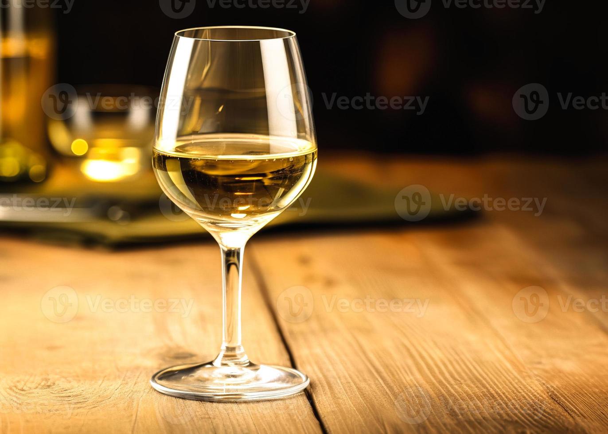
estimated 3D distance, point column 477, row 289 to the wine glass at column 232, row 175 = 270 millimetres
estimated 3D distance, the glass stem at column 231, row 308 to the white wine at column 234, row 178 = 77 millimetres
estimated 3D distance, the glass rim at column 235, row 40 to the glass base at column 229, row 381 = 170 millimetres
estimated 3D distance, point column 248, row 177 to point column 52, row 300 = 223 millimetres
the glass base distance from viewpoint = 664 millimetres
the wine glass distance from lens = 632 millimetres
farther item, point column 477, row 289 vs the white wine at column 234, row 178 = point column 477, row 289
